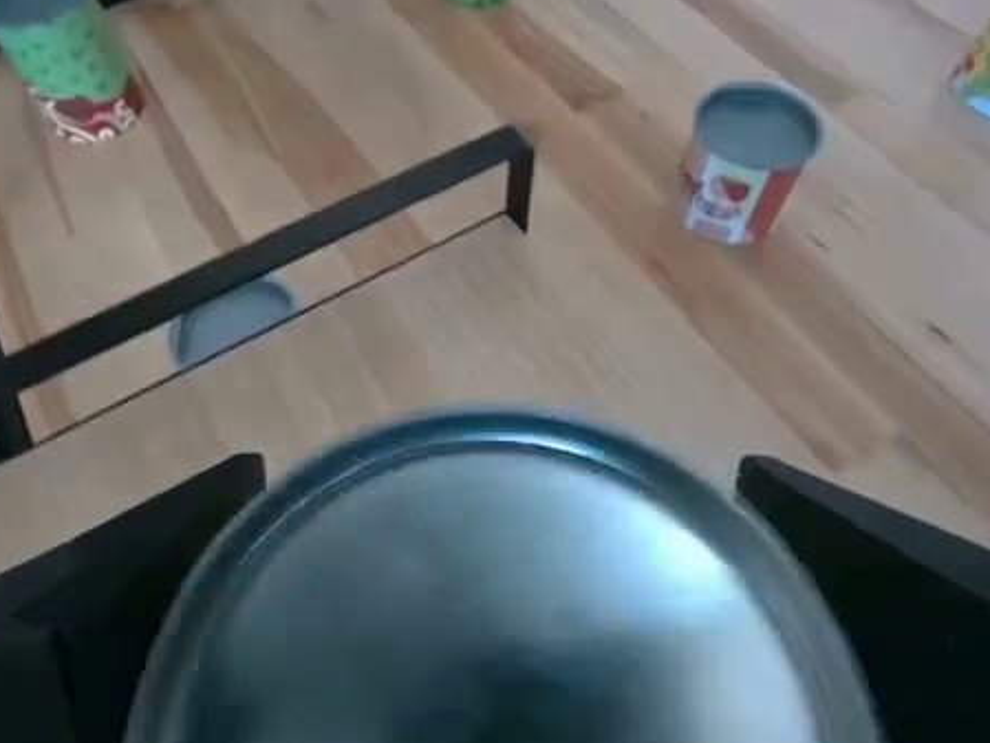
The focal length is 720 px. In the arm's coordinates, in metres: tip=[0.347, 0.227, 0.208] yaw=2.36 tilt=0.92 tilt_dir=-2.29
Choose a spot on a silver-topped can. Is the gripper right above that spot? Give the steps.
Silver-topped can: pixel (481, 594)
Spot straight below the gripper: (511, 687)
Error right in the picture ≈ -0.004 m
Error up in the picture ≈ -0.023 m, ignoring height (the point only appears above the landing spot because of the viewpoint)
Picture right, in the arm's axes = (cos(yaw), sin(yaw)) = (cos(2.36), sin(2.36)) = (-0.710, 0.704)
Picture up, in the arm's axes = (-sin(yaw), cos(yaw)) = (-0.704, -0.710)
Move = error right × picture right + error up × picture up = -0.004 × (-0.710, 0.704) + (-0.023) × (-0.704, -0.710) = (0.019, 0.014) m
New position = tip + move = (0.347, 0.227) + (0.019, 0.014) = (0.366, 0.241) m
Distance to move = √(0.019² + 0.014²) = 0.024 m
Lined up (within 0.02 m)? 0.024 ≥ 0.02, so no
